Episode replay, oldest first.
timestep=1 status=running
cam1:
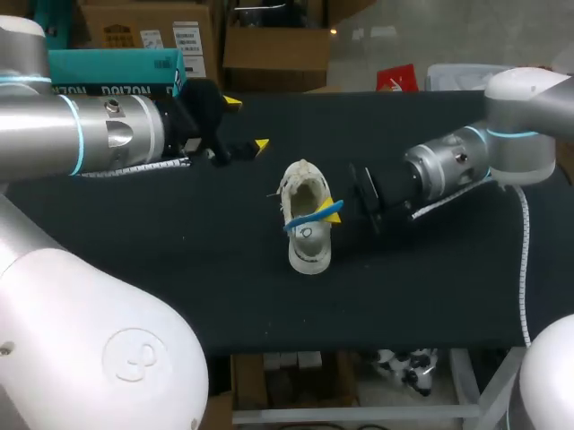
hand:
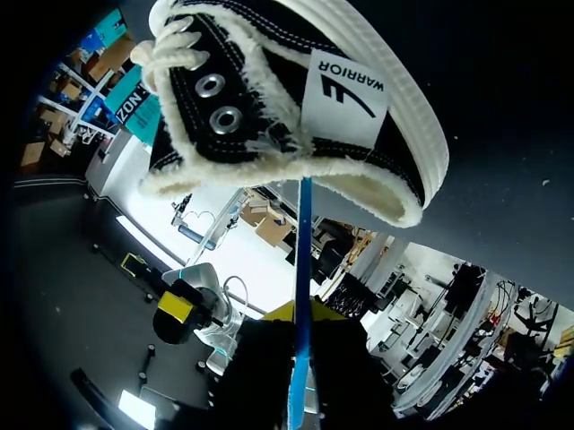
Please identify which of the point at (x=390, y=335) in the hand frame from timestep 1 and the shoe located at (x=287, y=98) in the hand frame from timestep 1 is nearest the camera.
The shoe located at (x=287, y=98) in the hand frame from timestep 1, it seems.

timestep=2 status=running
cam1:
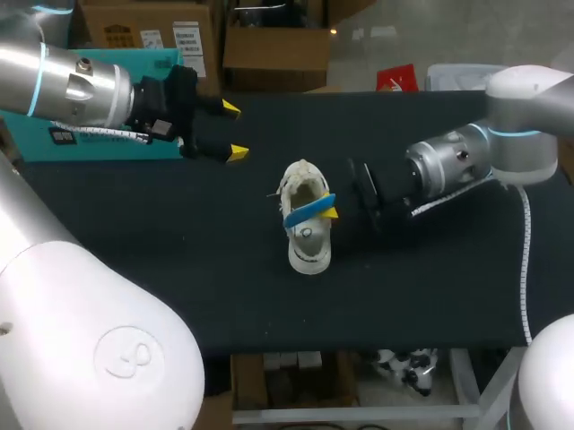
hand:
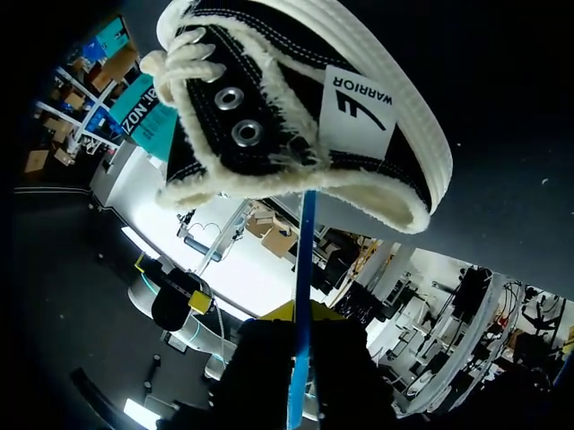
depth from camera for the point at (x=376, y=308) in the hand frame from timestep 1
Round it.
Somewhere near 11 feet.

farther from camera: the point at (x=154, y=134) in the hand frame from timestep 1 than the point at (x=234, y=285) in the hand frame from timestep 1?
no

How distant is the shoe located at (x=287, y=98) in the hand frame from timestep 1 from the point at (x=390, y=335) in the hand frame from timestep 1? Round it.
Somewhere around 17 feet.

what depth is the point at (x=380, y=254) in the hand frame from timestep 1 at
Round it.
About 6 feet from the camera.

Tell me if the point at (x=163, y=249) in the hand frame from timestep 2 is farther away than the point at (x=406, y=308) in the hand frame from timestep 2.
no

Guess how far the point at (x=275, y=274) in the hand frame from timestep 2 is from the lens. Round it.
Its depth is about 11 feet.

